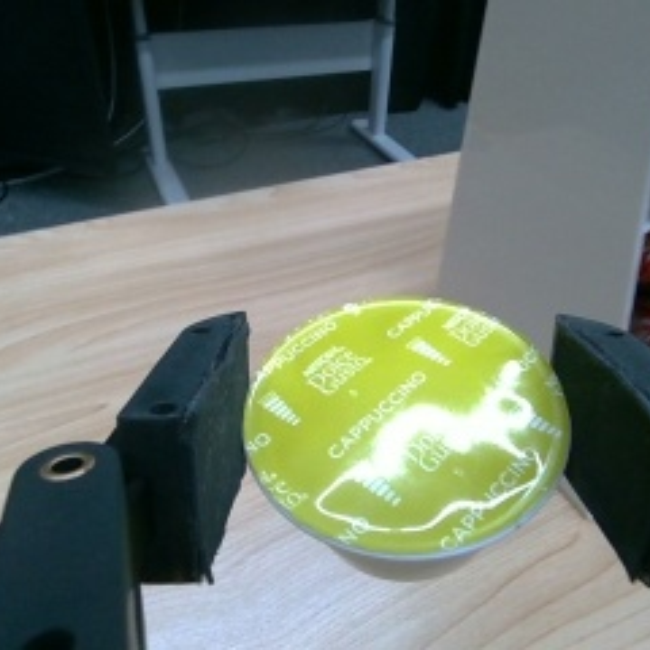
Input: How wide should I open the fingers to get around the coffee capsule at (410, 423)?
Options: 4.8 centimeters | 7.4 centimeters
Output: 4.8 centimeters
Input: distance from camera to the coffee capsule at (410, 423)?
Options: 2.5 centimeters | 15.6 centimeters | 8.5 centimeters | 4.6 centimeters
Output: 8.5 centimeters
